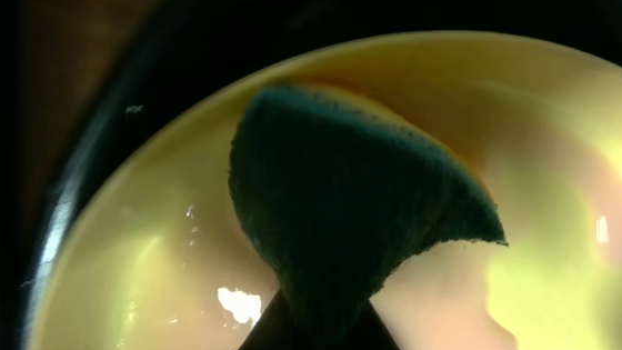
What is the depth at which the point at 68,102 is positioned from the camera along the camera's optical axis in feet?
0.271

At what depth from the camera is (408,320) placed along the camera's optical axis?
10.8 cm

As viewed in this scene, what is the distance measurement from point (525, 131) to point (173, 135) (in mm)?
92

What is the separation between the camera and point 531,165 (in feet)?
0.327

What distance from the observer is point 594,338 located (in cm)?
11.1

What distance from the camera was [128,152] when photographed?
0.089m

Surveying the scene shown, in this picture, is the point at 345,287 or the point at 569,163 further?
the point at 569,163

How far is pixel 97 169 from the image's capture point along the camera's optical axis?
9.0cm

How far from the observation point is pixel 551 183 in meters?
0.101

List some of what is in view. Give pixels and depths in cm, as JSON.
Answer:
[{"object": "dark green cloth", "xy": [349, 203], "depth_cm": 7.4}]

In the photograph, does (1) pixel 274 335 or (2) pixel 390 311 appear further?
(2) pixel 390 311

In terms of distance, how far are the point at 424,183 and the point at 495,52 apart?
36mm

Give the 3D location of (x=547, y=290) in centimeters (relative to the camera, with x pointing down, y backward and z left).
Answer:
(3.6, -11.1, -7.4)

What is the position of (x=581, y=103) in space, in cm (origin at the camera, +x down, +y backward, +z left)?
(-1.8, -9.1, -7.0)

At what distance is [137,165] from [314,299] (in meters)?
0.054

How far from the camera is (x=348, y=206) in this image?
74 mm

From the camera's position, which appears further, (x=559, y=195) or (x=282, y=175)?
(x=559, y=195)

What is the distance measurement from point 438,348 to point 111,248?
0.100 meters
